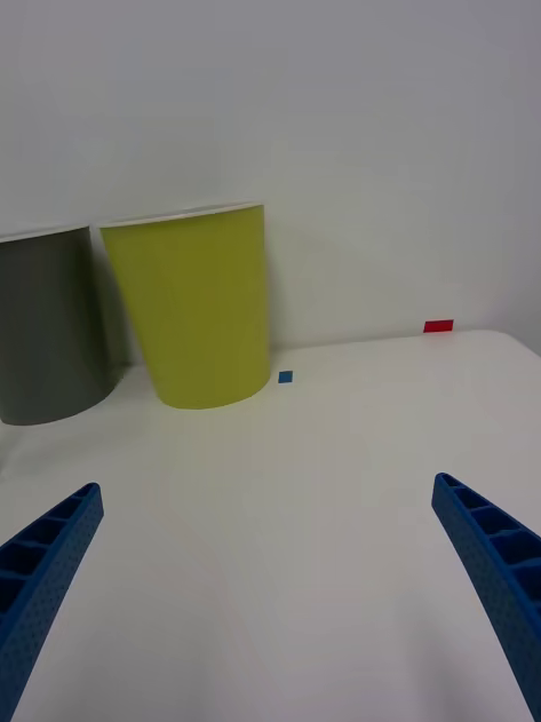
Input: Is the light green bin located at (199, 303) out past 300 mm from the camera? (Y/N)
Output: Y
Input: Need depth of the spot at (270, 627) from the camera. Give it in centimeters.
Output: 27.3 cm
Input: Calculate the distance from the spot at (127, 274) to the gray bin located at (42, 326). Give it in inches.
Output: 4.9 in
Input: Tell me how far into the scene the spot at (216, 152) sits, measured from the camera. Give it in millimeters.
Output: 591 mm
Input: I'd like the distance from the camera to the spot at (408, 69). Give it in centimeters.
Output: 55.1 cm
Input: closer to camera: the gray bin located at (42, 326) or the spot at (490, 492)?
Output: the spot at (490, 492)
